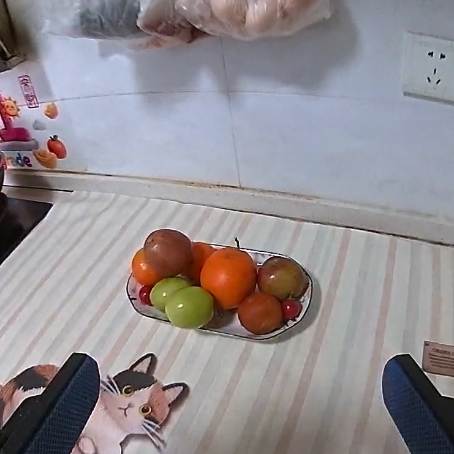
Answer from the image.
A straight line from the oval plate at x=223, y=325 to the brown label at x=448, y=361 would be 12.5 in long.
From the image, the width of the large orange at x=230, y=269 is estimated at 2.8 in.
Measured from the camera, the oval plate at x=223, y=325 is 20.5 in away.
